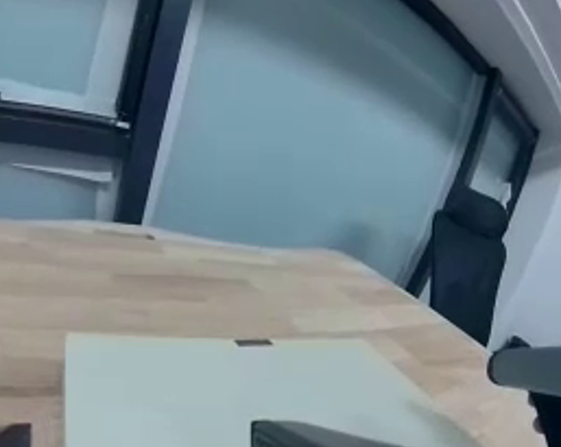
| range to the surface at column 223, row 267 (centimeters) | 58.8 |
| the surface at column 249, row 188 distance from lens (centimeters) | 118.7 |
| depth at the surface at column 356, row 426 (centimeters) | 23.2 |
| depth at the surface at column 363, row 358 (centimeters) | 34.0 |
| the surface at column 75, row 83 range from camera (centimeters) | 75.3 |
